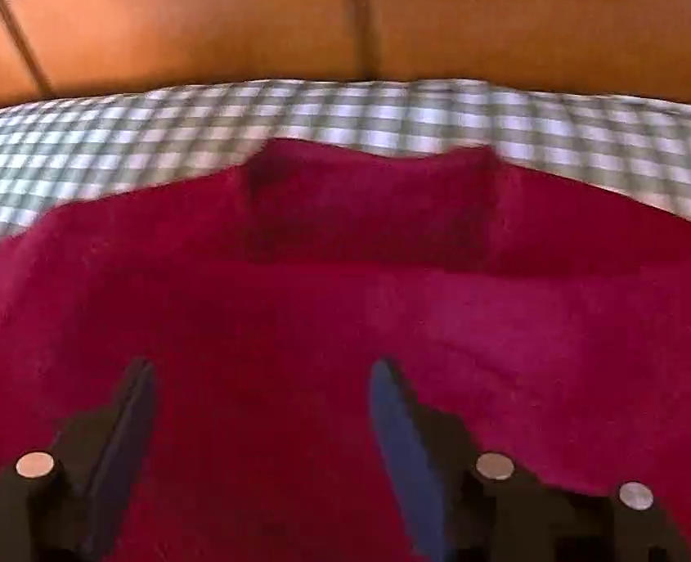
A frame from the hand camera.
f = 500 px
If you stretched a string from point (x=389, y=193) straight to point (x=121, y=354), how long would it be? Tell me briefly.
About 16.1cm.
distance from camera to point (x=389, y=193)? Tell me briefly.
Looks like 27.2cm.
Which is farther from the spot the photo was taken from, point (x=528, y=378) or point (x=116, y=266)? Tell me briefly.
Point (x=116, y=266).
Going by depth from the camera, is point (x=330, y=533) the nearer one relative to point (x=121, y=354)?
Yes
How far away from the viewer does point (x=634, y=338) sit? Tell me briefly.
Estimated at 19.1cm.
Kindly provide the distance between point (x=116, y=266) and point (x=330, y=533). Tell me briefly.
Close to 16.7cm.
How long would a straight line from point (x=83, y=82) to point (x=528, y=378) be? Tell me briefly.
I'd say 53.5cm.
What distance separates point (x=83, y=82) from the camera? Tell me briefly.
The camera is 48.2cm from point (x=83, y=82).
